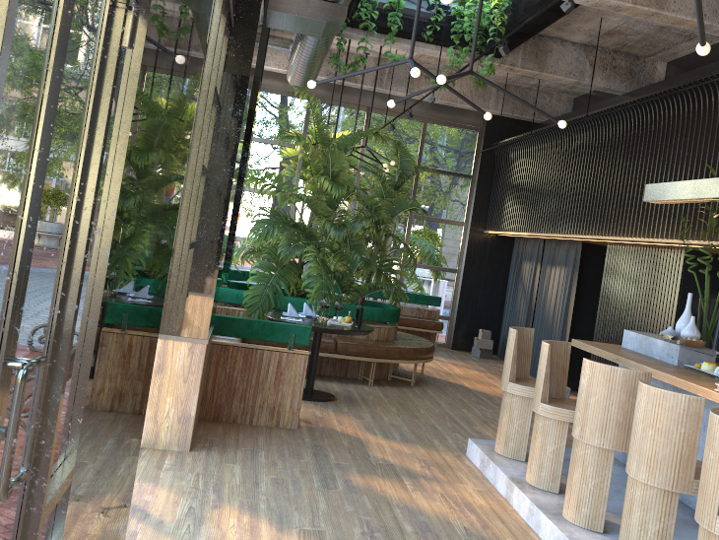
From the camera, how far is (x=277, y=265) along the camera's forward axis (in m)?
10.4

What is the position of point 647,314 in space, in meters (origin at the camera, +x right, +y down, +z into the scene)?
(3.14, 0.50, 9.28)

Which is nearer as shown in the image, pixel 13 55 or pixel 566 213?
pixel 13 55

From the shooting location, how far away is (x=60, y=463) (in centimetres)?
132

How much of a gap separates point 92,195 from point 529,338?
6.01 m

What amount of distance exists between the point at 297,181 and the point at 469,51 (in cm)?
481

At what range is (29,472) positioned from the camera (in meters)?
1.31

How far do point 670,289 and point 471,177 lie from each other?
630cm

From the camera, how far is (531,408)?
657 cm

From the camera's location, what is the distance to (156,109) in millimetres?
1546

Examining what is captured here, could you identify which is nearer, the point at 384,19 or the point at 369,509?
the point at 369,509

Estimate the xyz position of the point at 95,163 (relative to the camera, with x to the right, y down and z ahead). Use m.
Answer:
(-0.37, -0.15, 1.30)

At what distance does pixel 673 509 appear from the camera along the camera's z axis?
4.22 m

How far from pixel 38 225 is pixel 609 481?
14.4 feet

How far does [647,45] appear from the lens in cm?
1009

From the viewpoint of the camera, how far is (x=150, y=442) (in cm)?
625

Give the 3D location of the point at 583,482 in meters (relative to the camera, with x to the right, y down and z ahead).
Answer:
(1.32, 1.26, 5.11)

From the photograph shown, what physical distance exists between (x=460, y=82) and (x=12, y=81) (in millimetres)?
12982

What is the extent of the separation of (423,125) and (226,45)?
8703 mm

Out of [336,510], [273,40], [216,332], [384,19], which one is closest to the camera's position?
[336,510]

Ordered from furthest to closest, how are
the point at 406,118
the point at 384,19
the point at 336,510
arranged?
the point at 406,118 → the point at 384,19 → the point at 336,510

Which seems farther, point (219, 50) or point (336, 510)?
point (219, 50)

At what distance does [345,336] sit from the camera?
1030 centimetres
